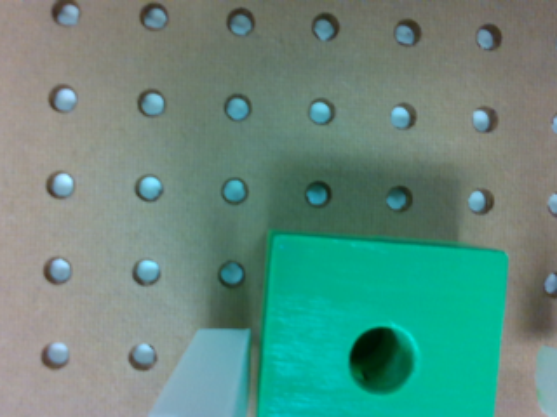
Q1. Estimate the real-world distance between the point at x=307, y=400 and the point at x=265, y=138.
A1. 7.4 cm

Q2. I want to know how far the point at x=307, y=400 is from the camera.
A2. 13.0 cm

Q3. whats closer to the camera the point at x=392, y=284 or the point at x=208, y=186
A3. the point at x=392, y=284

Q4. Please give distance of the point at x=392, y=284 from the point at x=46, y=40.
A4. 11.8 cm

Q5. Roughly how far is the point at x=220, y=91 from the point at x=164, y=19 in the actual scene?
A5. 2.6 cm

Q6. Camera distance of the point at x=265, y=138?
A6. 15.9 cm

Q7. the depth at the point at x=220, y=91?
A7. 15.8 cm

